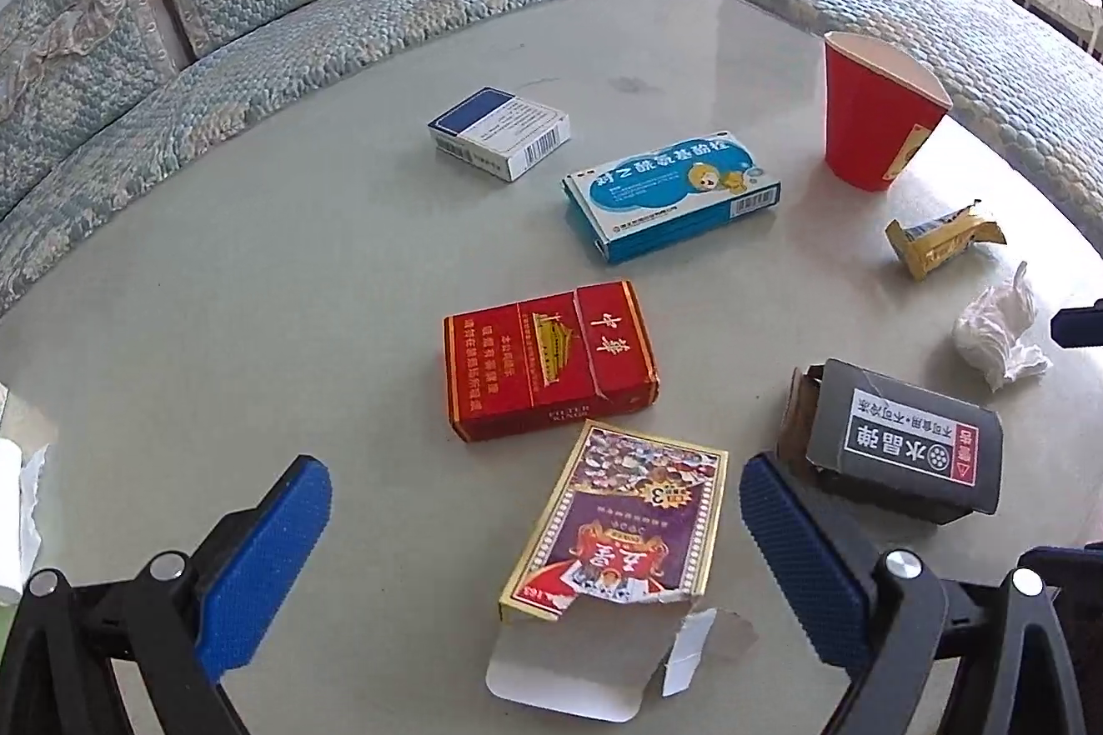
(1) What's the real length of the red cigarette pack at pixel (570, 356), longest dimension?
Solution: My estimate is 8.8 cm.
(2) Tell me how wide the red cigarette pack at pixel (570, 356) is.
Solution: Close to 5.8 cm.
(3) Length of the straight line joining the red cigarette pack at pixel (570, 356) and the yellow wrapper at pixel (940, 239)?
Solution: Approximately 21.8 cm.
